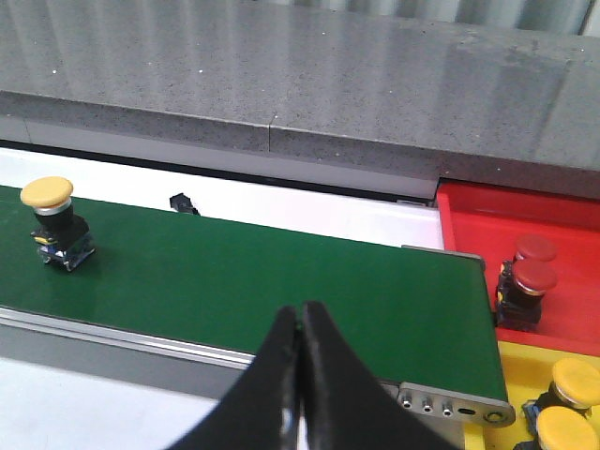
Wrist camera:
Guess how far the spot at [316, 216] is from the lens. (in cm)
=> Its depth is about 59.8 cm.
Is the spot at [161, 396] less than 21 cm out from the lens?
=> no
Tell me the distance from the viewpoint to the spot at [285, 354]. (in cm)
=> 8.7 cm from the camera.
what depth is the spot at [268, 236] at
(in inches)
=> Depth: 17.7 in.
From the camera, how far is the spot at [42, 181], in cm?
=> The camera is 37.3 cm from the spot at [42, 181].
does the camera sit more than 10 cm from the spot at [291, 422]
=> no
